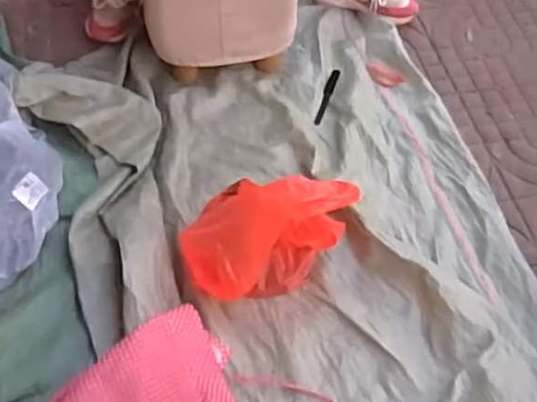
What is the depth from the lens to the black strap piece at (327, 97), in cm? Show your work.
Opposite edges: (336, 68), (315, 125)
Actual span across the line of sight ≈ 10.9 cm
Apparent span = √((336 − 315)² + (125 − 68)²) = 61 px
Focal length ≈ 660 px
Depth = focal length × actual span ÷ apparent span = 660 × 10.9 ÷ 61 = 117.9 cm
